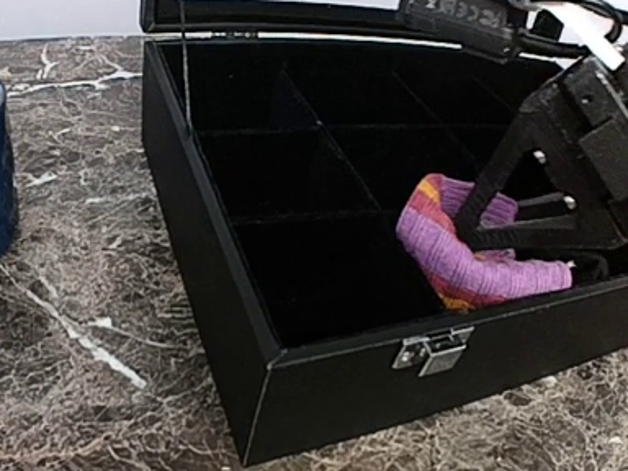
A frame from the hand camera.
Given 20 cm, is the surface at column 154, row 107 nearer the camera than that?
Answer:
no
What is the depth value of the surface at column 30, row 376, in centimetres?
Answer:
22 cm
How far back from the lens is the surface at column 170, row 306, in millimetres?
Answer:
272 mm
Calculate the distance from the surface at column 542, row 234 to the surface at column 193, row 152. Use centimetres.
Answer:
15 cm
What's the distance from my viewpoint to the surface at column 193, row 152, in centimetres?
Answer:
24 cm
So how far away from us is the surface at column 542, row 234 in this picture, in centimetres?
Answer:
21 cm
